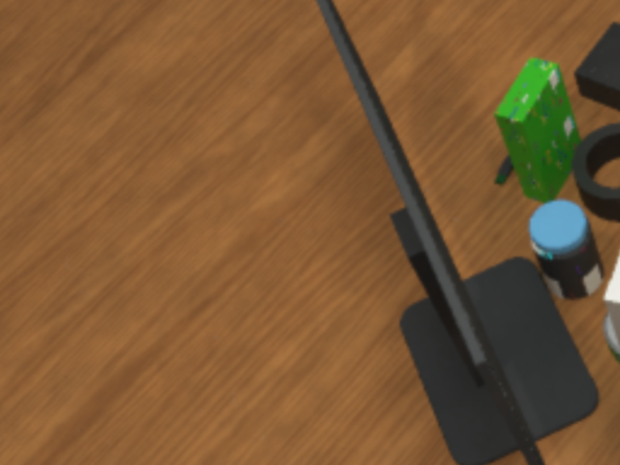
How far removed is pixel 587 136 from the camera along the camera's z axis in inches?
56.95

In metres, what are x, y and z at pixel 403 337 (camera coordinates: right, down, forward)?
(0.106, 0.120, 1.444)

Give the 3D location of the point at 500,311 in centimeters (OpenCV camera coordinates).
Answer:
(21.2, 8.9, 140.6)

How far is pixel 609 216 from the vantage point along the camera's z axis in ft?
4.666

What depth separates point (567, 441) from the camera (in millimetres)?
1304

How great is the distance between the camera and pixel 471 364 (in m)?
1.324

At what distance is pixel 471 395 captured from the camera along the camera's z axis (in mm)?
1362

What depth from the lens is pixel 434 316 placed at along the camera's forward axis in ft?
4.701

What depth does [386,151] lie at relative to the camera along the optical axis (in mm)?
931

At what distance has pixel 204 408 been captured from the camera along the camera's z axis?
1488 millimetres

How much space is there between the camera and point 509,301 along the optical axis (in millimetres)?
1408
